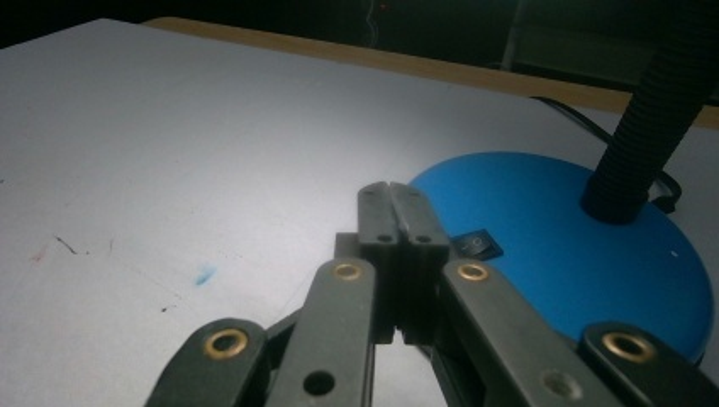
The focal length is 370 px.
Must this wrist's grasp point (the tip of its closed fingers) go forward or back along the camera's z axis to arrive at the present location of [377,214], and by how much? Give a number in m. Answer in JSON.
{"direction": "back", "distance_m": 0.021}

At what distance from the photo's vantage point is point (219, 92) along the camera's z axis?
0.34 metres

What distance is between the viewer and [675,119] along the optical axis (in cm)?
13.8

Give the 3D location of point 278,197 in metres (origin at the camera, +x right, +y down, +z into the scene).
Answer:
(-0.049, -0.003, 0.228)

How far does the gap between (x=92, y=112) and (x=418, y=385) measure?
0.34m

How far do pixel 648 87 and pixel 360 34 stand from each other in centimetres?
153.1

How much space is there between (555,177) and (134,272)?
0.23m

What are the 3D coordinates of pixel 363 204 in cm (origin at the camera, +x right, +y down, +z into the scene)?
(0.1, 0.0, 9.7)

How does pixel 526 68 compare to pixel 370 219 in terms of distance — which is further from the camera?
pixel 526 68

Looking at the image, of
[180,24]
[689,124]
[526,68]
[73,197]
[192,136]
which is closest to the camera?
[689,124]

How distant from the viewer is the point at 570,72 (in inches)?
51.70

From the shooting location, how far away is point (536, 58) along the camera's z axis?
133.1cm

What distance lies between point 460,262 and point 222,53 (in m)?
0.42

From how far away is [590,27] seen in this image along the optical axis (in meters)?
1.21

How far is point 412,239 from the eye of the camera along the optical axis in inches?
3.08

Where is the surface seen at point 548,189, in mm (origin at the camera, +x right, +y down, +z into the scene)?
(98, -7, 189)

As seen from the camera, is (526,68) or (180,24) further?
(526,68)

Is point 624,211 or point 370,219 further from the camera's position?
point 624,211

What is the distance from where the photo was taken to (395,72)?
1.282 ft

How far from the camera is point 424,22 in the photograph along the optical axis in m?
1.39

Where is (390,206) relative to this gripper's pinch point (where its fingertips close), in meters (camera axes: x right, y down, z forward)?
(-0.001, -0.006, -0.017)

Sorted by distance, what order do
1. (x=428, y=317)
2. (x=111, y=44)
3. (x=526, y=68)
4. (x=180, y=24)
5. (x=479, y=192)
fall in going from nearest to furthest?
(x=428, y=317) < (x=479, y=192) < (x=111, y=44) < (x=180, y=24) < (x=526, y=68)

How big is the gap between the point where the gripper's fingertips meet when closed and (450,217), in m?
0.07

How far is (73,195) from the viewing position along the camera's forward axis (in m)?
0.23

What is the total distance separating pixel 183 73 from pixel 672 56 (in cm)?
38.2

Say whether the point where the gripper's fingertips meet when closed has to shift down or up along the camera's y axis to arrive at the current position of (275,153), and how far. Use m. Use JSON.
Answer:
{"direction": "up", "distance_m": 0.042}

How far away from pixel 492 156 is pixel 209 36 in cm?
43.9
